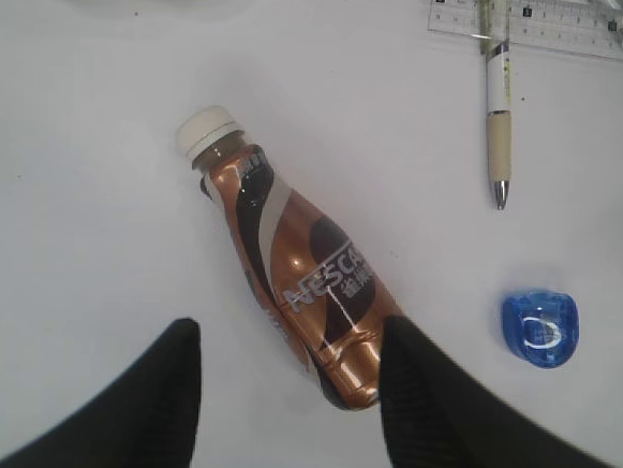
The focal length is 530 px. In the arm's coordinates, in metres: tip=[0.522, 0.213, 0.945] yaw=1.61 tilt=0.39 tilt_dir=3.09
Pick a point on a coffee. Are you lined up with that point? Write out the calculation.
Coffee: pixel (295, 293)
Spot straight below the gripper: (276, 288)
Error right in the image ≈ 0.009 m
Error up in the image ≈ -0.002 m
Image right, in the arm's axes = (cos(yaw), sin(yaw)) = (cos(1.61), sin(1.61)) = (-0.039, 0.999)
Image up, in the arm's axes = (-sin(yaw), cos(yaw)) = (-0.999, -0.039)
Move = error right · image right + error up · image up = 0.009 · (-0.039, 0.999) + (-0.002) · (-0.999, -0.039) = (0.002, 0.009) m
New position = tip + move = (0.522, 0.213) + (0.002, 0.009) = (0.524, 0.222) m
Length of the move = √(0.002² + 0.009²) = 0.009 m
Lined up (within 0.02 m)? 0.009 < 0.02, so yes
